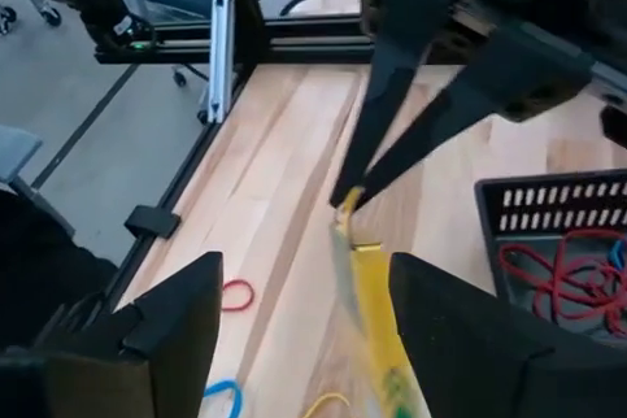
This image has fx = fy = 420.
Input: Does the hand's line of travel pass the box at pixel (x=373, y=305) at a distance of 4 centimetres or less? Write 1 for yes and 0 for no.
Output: 1
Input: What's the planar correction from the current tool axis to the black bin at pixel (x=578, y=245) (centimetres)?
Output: 20.6 centimetres right and 7.9 centimetres down.
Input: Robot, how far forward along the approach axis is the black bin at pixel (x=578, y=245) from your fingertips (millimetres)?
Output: ~165 millimetres.
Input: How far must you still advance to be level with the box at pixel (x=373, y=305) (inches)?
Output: ~0.4 inches.
